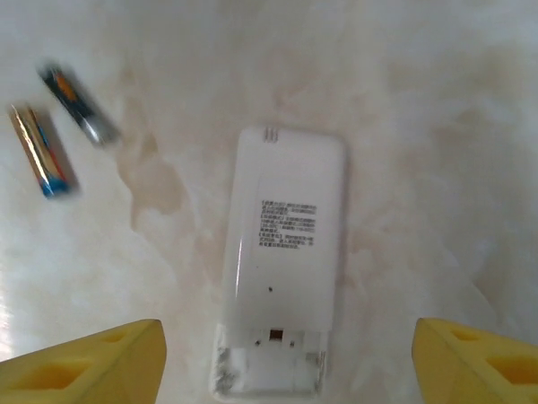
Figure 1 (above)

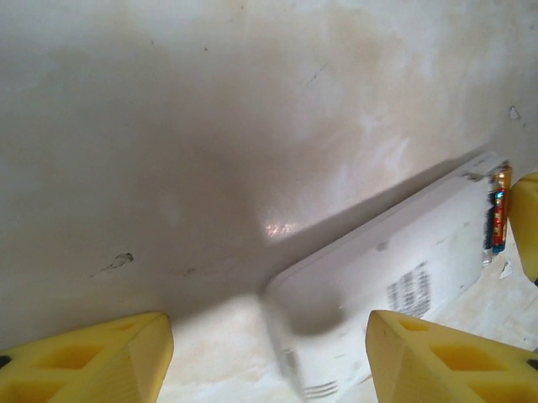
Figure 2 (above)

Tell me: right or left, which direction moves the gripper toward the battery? right
